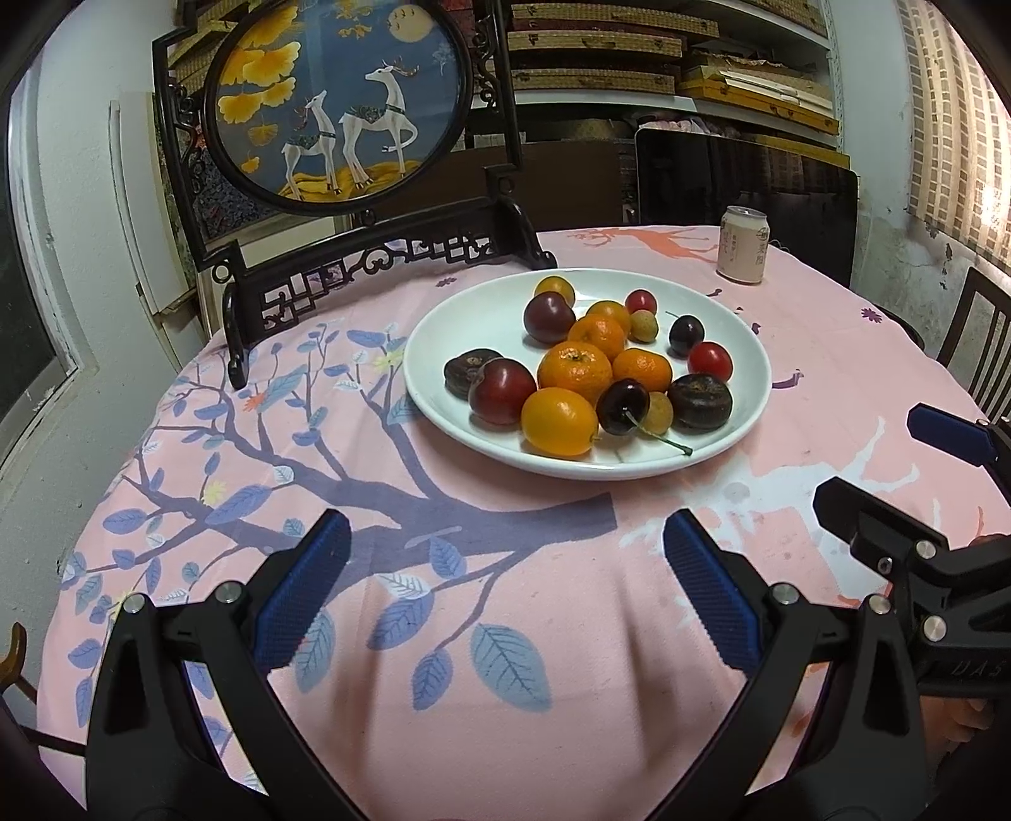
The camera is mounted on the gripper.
Q1. Which vertical rule-of-thirds line is the red tomato seen at (707,357) nearer to: right or left?
A1. right

Q2. Seen through the front of a slide of this image, which side holds the red tomato seen at (707,357), right or left?
A2. right

